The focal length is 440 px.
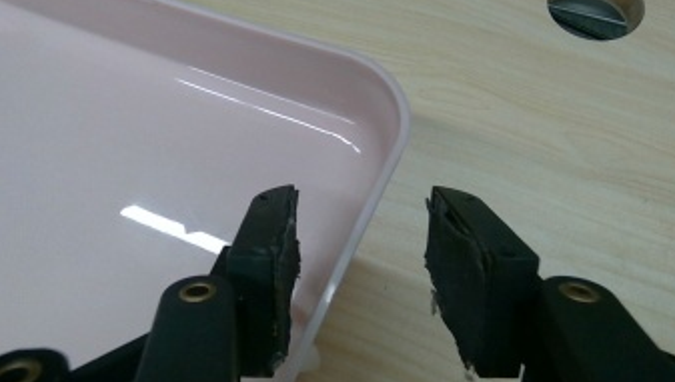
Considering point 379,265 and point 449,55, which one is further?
point 449,55

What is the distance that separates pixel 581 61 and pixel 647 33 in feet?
0.132

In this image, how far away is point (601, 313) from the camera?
6.5 cm

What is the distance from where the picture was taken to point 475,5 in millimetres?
255

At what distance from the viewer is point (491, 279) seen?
7.4 cm

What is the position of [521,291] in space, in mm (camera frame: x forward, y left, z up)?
(74, -31, -17)

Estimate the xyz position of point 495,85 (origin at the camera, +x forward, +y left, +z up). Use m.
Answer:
(0.234, -0.084, 0.057)

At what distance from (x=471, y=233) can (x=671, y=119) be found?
0.655ft

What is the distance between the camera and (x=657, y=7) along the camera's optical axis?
244 millimetres

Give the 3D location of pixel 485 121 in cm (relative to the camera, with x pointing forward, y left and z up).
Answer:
(22.7, -7.6, 3.6)

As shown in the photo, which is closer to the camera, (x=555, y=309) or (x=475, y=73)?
(x=555, y=309)

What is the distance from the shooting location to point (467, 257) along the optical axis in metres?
0.081

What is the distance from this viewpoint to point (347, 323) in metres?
0.195

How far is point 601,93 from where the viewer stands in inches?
8.94

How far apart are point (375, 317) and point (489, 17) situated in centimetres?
18.0

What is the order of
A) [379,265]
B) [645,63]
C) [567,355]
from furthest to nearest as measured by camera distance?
1. [645,63]
2. [379,265]
3. [567,355]

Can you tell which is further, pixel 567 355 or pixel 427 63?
pixel 427 63

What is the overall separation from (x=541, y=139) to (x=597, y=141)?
1.04 inches

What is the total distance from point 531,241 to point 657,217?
0.058 metres

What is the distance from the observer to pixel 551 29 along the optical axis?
24.4cm

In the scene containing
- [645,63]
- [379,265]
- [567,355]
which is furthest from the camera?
[645,63]

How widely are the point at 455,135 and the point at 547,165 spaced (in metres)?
0.046

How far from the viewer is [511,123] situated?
225 millimetres
